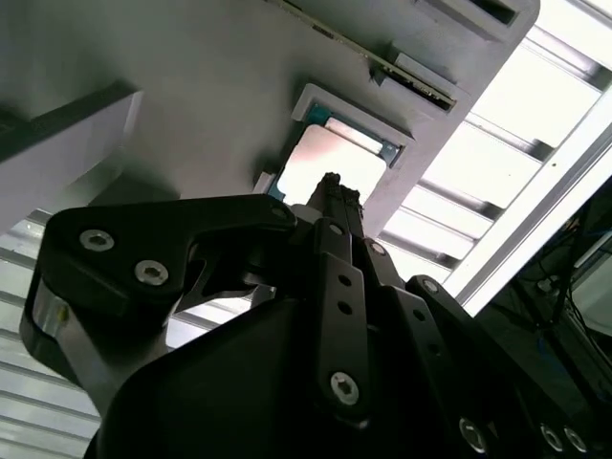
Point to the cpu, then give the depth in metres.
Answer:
(337, 154), 0.177 metres

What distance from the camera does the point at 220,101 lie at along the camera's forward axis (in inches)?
7.12

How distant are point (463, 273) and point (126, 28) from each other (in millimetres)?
225

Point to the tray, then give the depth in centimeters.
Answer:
[192, 96], 18.0 centimeters

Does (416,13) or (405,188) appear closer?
(416,13)

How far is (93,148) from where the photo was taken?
6.26 inches

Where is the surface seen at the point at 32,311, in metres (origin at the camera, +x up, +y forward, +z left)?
(-0.018, 0.079, 0.057)

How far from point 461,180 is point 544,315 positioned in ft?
3.09

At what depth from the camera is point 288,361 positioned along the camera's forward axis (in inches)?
2.81

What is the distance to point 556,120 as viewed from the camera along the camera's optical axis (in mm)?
186

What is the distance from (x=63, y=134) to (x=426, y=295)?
13.2cm

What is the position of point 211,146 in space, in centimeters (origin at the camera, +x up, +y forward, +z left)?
(4.1, 19.3, 4.7)

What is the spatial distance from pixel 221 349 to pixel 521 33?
0.575 ft

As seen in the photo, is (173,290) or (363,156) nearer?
(173,290)

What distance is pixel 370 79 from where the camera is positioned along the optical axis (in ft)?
0.56

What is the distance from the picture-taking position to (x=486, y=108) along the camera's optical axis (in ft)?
0.60

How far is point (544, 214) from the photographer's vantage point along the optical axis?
214mm

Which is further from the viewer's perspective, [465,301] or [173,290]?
[465,301]

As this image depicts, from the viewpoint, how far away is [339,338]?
7.3 cm
